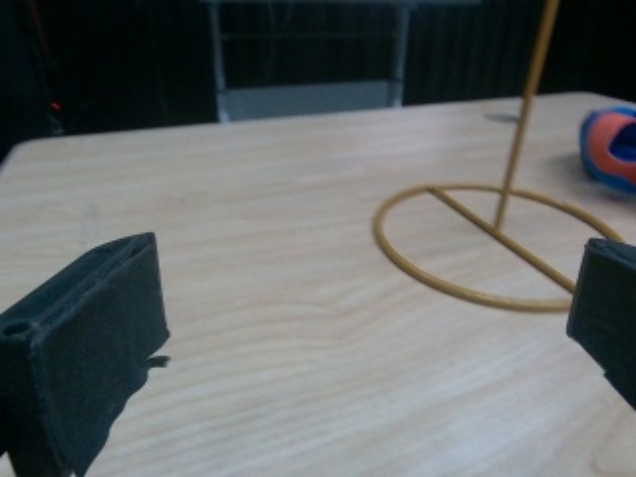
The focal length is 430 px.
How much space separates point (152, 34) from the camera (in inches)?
56.56

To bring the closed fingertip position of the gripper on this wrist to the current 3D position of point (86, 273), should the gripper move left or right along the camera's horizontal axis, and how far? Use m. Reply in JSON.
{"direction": "left", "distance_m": 0.050}

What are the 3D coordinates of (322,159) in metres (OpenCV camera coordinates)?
(0.005, -0.075, 0.414)

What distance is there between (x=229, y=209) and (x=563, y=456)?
249mm

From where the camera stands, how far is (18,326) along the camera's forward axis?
58 mm

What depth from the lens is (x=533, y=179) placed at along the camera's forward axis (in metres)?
0.375

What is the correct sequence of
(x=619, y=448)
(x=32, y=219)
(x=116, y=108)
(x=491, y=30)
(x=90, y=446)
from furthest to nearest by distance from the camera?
(x=491, y=30) > (x=116, y=108) > (x=32, y=219) > (x=619, y=448) > (x=90, y=446)

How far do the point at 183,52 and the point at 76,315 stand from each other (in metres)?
1.712

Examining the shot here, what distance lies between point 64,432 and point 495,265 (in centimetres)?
24.2

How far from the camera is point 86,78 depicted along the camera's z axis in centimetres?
165.9

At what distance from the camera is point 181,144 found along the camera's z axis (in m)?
0.450

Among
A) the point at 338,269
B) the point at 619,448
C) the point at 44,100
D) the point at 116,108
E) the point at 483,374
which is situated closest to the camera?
the point at 619,448

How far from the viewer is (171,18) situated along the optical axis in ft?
4.913

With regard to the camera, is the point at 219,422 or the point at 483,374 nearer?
the point at 219,422

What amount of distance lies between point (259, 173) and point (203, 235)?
0.112m

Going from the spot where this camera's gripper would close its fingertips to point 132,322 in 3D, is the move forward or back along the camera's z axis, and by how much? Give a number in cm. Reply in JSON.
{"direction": "back", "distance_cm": 3.4}

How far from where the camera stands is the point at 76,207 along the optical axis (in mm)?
322

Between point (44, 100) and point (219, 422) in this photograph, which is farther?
point (44, 100)

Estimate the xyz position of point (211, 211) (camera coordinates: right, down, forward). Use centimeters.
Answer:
(-7.8, -2.0, 31.8)

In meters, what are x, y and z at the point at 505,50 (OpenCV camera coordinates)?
(0.957, -0.957, 2.168)

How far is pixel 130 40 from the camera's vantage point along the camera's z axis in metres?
1.466

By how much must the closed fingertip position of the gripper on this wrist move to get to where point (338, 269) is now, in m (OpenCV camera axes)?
(0.001, 0.011, 0.141)

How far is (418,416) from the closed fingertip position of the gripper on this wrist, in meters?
0.086

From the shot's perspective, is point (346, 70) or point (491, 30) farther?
point (491, 30)

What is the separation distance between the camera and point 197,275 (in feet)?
0.816

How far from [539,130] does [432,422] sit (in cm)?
45.5

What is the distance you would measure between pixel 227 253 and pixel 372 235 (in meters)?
0.095
